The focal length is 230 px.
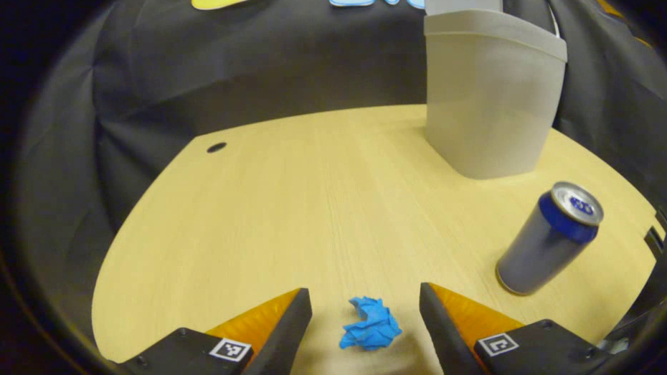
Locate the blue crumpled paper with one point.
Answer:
(370, 325)

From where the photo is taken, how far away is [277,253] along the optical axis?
0.24 meters

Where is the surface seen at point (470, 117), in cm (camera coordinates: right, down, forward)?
(17.9, -10.8, 25.4)

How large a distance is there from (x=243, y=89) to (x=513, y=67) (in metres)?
0.65

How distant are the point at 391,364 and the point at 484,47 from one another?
0.37 metres

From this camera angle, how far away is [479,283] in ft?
0.56

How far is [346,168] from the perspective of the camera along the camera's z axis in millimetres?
372

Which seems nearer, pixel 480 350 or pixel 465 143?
pixel 480 350

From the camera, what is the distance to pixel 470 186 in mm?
296

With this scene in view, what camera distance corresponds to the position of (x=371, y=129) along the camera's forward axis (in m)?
0.50

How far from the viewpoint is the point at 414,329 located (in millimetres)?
149

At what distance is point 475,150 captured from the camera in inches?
10.85

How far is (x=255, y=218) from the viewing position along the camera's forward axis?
0.962 feet

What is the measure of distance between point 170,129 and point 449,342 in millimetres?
879

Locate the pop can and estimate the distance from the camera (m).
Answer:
[551,237], 0.107 m

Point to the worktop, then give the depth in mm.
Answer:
[303,215], 288 mm

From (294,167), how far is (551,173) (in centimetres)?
49.8

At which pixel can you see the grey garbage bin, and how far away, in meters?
(490, 107), 0.223 meters

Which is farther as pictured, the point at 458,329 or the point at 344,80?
the point at 344,80

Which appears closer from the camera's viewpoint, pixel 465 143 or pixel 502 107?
pixel 502 107

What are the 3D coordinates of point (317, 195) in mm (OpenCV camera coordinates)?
(-23, 12, 320)
